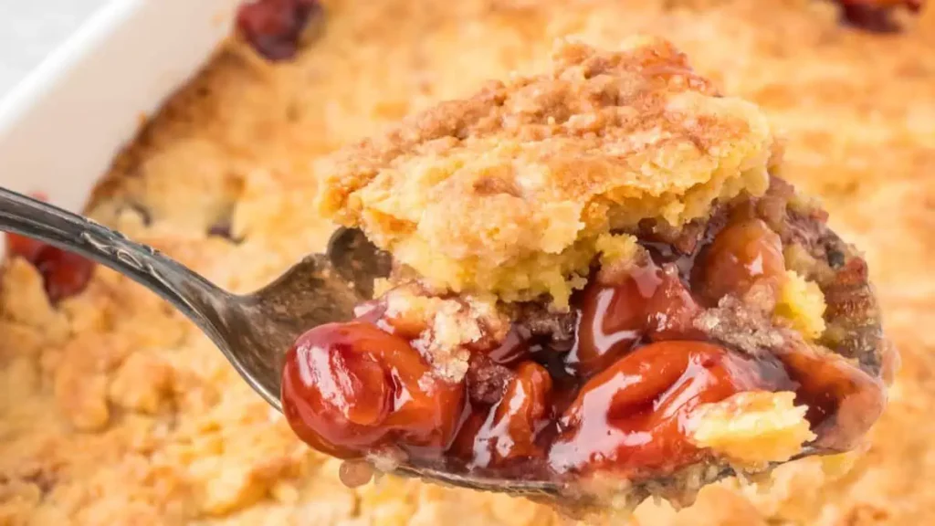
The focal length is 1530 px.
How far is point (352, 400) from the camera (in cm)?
17.3
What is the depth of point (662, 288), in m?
0.178
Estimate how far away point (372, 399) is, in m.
0.173
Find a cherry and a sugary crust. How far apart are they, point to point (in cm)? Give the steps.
Cherry: at (652, 406), depth ≈ 17.1 cm
Sugary crust: at (547, 168), depth ≈ 18.0 cm
Gap across the image ≈ 2.9 cm
Depth gap = 18.0 - 17.1 = 0.9 cm
Straight-line distance = √(gap across the image² + depth gap²) = √(2.9² + 0.9²) = 3.0 cm
